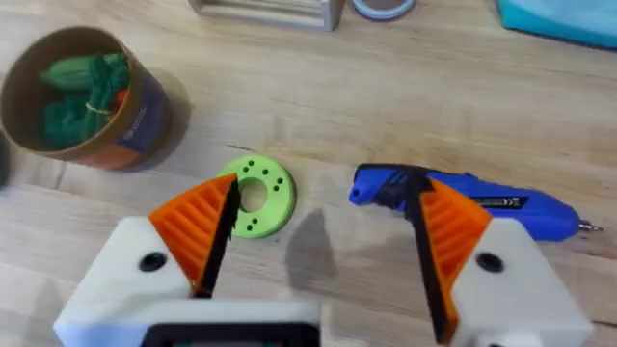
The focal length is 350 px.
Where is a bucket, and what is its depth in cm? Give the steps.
Location: (125, 143)
Edges: (74, 161), (101, 30)
Apparent size = sqrt((101 - 74)**2 + (161 - 30)**2) = 134 px
Real size ~ 13.4 cm
Depth = focal length * real size / apparent size = 350 * 13.4 / 134 = 35.0 cm
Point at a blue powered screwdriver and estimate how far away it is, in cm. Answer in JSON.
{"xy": [549, 218], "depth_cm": 29.6}
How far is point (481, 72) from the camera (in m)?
0.39
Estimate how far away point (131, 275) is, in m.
0.13
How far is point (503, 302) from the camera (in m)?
0.12
